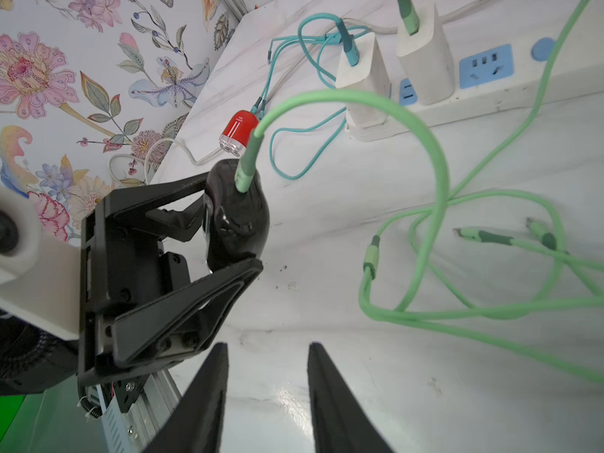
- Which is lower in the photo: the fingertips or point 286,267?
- The fingertips.
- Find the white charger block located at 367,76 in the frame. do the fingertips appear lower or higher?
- Lower.
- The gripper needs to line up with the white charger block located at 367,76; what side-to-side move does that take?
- 0.082 m right.
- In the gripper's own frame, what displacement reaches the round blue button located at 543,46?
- 0.207 m right, then 0.110 m up, then 0.163 m forward.
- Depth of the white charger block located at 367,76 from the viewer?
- 0.213 m.
